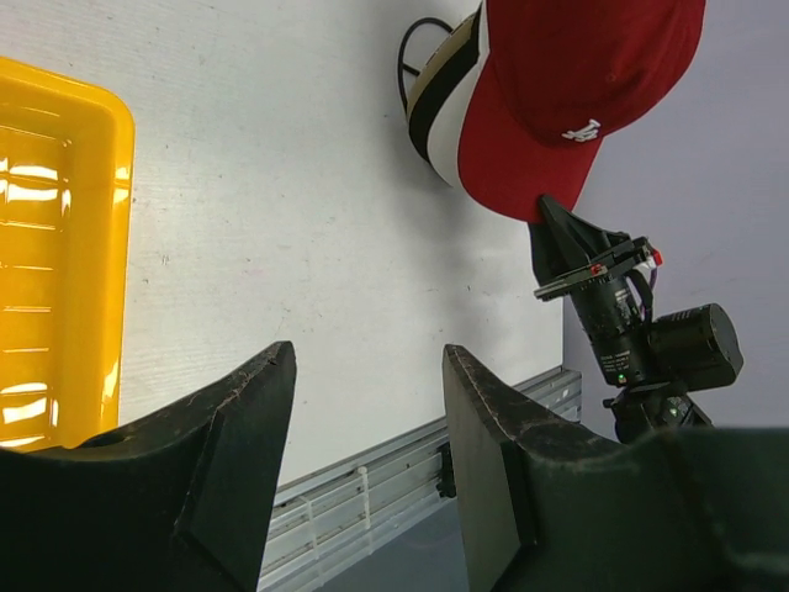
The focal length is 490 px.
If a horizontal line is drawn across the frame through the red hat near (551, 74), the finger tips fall below it.
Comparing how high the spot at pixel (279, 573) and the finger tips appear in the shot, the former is lower.
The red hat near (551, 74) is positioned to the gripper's right.
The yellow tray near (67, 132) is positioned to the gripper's left.
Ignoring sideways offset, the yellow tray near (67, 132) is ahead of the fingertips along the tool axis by 166 millimeters.
